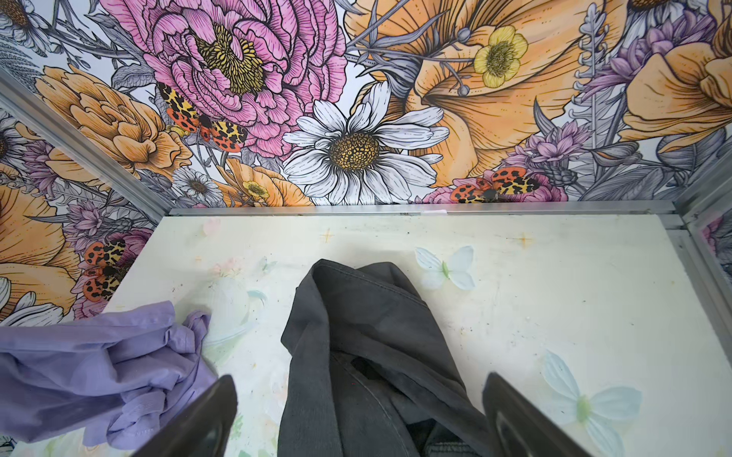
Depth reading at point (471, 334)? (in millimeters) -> 397 millimetres
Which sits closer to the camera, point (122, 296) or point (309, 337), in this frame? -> Point (309, 337)
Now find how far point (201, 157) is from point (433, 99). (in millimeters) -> 507 millimetres
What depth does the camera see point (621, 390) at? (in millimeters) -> 325 millimetres
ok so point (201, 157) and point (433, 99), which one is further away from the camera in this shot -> Point (201, 157)
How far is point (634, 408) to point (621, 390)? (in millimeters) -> 19 millimetres
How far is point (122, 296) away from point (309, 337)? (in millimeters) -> 576 millimetres
